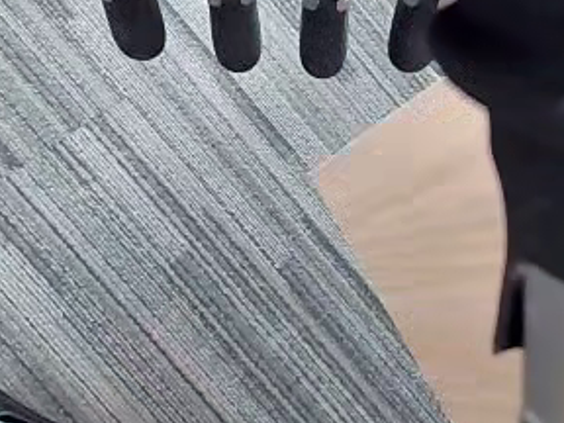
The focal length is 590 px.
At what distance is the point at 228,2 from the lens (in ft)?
0.546

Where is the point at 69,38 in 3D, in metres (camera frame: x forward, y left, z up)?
(0.563, 0.202, 0.166)

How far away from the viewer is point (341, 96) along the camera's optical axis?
649mm

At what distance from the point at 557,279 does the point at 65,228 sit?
51.9 centimetres

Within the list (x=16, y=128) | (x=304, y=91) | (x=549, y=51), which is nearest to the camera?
(x=549, y=51)

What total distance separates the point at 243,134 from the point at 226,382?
0.239 metres

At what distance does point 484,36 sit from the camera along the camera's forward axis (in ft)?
0.163

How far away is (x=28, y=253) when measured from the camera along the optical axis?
51.6cm

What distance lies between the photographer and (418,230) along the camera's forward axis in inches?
17.67

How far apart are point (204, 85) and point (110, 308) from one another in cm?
23.4

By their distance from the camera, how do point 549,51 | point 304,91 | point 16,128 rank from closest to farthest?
point 549,51 < point 16,128 < point 304,91

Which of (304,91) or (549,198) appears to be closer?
(549,198)

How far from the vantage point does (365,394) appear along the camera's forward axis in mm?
587

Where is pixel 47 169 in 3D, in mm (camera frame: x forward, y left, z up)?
(534, 207, 39)

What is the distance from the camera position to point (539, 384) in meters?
0.069

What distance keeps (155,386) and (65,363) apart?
7.7 cm

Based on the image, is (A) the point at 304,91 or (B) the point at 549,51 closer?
(B) the point at 549,51

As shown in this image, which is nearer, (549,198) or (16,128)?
(549,198)

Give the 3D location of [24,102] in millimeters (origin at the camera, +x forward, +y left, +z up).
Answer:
(538, 231, 99)

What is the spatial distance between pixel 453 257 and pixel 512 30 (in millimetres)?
396

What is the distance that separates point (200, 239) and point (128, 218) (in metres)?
0.069

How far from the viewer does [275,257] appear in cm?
58.5

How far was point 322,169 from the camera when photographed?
527 millimetres
